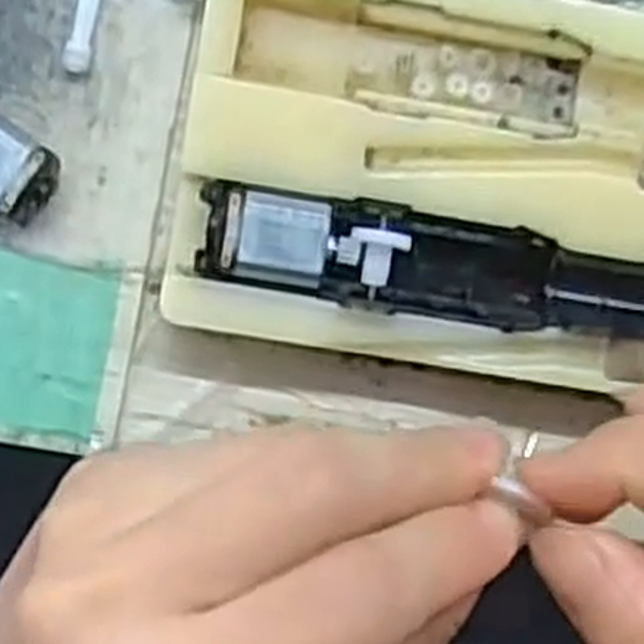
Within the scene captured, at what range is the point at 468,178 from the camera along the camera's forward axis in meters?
0.272

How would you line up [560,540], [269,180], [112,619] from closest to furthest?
[112,619] < [560,540] < [269,180]

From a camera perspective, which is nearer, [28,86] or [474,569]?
[474,569]

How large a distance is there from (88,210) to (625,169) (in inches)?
5.06

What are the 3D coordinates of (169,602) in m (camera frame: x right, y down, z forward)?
(-0.023, 0.042, 0.176)

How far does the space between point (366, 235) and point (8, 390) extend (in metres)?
0.095

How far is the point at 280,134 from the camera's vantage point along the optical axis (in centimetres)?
26.8

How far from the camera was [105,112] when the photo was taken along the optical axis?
287 mm

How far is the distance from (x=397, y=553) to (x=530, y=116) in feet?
0.434

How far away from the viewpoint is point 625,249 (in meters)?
0.274

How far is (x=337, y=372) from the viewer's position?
0.291 meters

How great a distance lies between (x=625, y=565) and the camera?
0.194m

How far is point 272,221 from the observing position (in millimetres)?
261

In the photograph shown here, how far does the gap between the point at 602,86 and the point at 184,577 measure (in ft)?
0.535

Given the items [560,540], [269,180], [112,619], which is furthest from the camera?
[269,180]

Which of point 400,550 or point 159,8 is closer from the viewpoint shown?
point 400,550

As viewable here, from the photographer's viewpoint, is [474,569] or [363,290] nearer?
[474,569]

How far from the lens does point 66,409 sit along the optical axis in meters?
0.286

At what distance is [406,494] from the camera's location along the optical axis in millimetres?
190

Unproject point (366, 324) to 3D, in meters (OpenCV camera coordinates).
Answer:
(0.010, 0.001, 0.272)

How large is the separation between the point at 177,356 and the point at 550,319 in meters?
0.091

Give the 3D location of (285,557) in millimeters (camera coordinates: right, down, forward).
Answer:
(-6, 37, 180)
